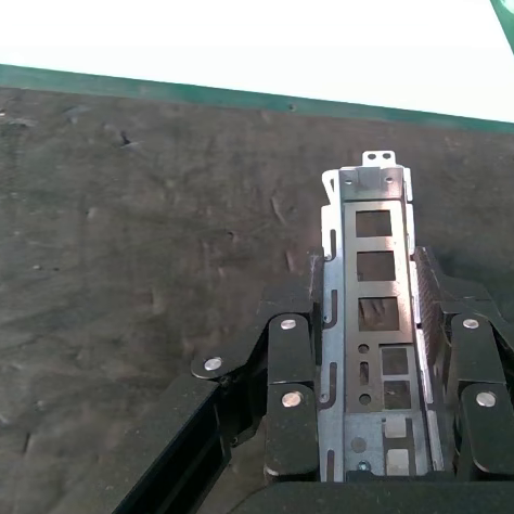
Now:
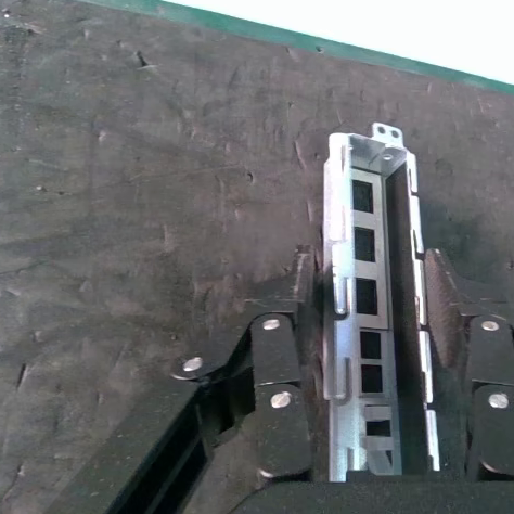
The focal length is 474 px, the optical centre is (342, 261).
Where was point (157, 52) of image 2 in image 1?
[139, 130]
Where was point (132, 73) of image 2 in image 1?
[117, 152]
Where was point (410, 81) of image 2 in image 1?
[379, 129]
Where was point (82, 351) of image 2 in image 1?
[82, 416]
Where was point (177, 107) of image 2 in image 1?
[159, 179]
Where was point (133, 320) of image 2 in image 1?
[128, 382]
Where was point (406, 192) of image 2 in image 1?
moved
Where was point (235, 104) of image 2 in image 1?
[214, 170]
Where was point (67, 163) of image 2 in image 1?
[61, 242]
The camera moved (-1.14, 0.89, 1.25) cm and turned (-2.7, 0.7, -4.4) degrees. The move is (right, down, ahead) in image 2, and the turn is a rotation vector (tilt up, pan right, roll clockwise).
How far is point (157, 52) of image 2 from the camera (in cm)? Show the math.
Same point in image 1: (139, 130)
Lens distortion: small
Corrected for the turn = (139, 130) rotated by (2.7, -0.7, 4.4) degrees = (141, 89)
Parallax in y = 89 − 52 = 37 px
Pixels from centre = 89 − 261 = -172 px
Depth = (focal length × move down − pixels from centre × move ahead) / parallax = (474 × 0.89 − (-172) × 1.25) / 37 = (421.86 − (-215)) / 37 = 636.86 / 37 = 17.2 cm
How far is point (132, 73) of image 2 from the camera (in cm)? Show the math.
Same point in image 1: (117, 152)
Lens distortion: small
Corrected for the turn = (117, 152) rotated by (2.7, -0.7, 4.4) degrees = (117, 110)
Parallax in y = 110 − 73 = 37 px
Pixels from centre = 110 − 261 = -151 px
Depth = (focal length × move down − pixels from centre × move ahead) / parallax = (474 × 0.89 − (-151) × 1.25) / 37 = (421.86 − (-188.75)) / 37 = 610.61 / 37 = 16.5 cm
